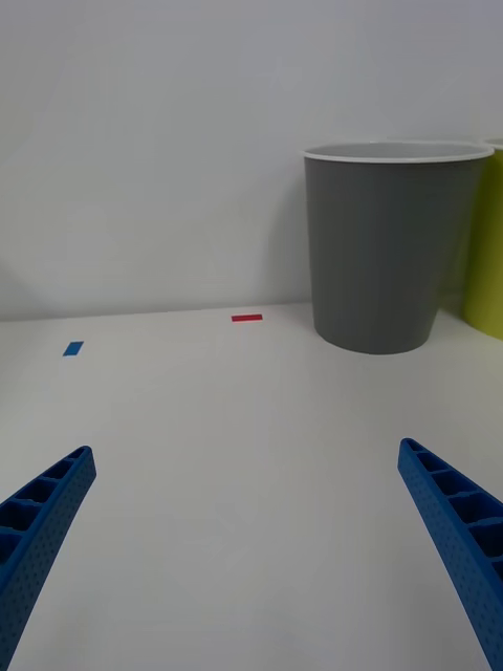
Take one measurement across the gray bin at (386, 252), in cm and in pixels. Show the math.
Actual size ≈ 27.8 cm
Edge pixels: (398, 142), (407, 351)
Size in pixels = sqrt((407 - 398)^2 + (351 - 142)^2) = 209 px
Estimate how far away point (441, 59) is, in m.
0.533
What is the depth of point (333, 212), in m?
0.437
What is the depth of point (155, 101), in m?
0.528
